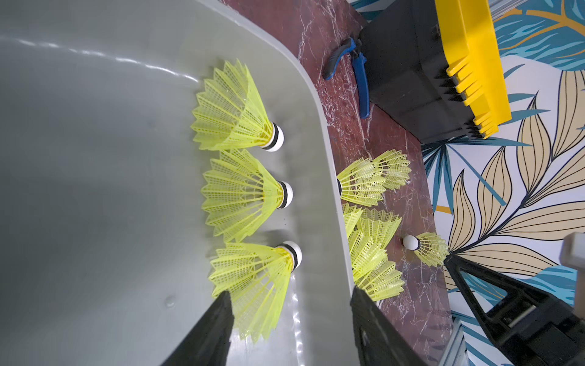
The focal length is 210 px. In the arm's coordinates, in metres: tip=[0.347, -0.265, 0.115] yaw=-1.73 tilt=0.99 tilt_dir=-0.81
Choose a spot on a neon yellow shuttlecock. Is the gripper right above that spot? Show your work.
Neon yellow shuttlecock: pixel (232, 123)
Going straight down, the gripper lands at: (213, 274)
Error right in the picture ≈ -0.012 m, ignoring height (the point only appears right of the landing spot because of the viewpoint)
Error up in the picture ≈ 0.103 m
Picture right, in the arm's axes = (cos(yaw), sin(yaw)) = (cos(-1.73), sin(-1.73)) = (-0.159, -0.987)
Picture up, in the arm's axes = (-sin(yaw), cos(yaw)) = (0.987, -0.159)
Move = error right × picture right + error up × picture up = -0.012 × (-0.159, -0.987) + 0.103 × (0.987, -0.159) = (0.104, -0.005) m
Goal = tip + move = (0.347, -0.265) + (0.104, -0.005) = (0.451, -0.270) m
Distance to move = √(0.104² + (-0.005)²) = 0.104 m
Lined up (within 0.02 m)? 0.104 ≥ 0.02, so no
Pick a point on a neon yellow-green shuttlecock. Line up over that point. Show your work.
Neon yellow-green shuttlecock: pixel (360, 179)
Going straight down, the gripper lands at: (213, 274)
Error right in the picture ≈ 0.161 m
Error up in the picture ≈ 0.094 m
Picture right, in the arm's axes = (cos(yaw), sin(yaw)) = (cos(-1.73), sin(-1.73)) = (-0.159, -0.987)
Picture up, in the arm's axes = (-sin(yaw), cos(yaw)) = (0.987, -0.159)
Move = error right × picture right + error up × picture up = 0.161 × (-0.159, -0.987) + 0.094 × (0.987, -0.159) = (0.067, -0.174) m
Goal = tip + move = (0.347, -0.265) + (0.067, -0.174) = (0.414, -0.439) m
Distance to move = √(0.067² + (-0.174)²) = 0.186 m
Lined up before moving (within 0.02 m)? 0.186 ≥ 0.02, so no
